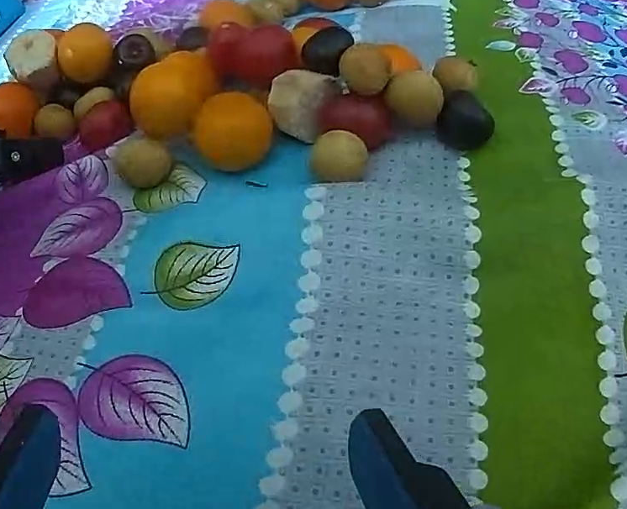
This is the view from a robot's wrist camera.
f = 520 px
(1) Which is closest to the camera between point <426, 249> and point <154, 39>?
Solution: point <426, 249>
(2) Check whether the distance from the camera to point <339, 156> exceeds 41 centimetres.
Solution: nope
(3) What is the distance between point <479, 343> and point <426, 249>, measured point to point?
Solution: 4.0 centimetres
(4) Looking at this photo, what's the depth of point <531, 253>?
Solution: 17.6 centimetres
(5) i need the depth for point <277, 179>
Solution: 22.3 centimetres
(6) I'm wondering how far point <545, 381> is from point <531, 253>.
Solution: 4.8 centimetres
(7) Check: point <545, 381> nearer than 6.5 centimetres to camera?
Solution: nope
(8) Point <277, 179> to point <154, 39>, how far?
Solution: 14.6 centimetres
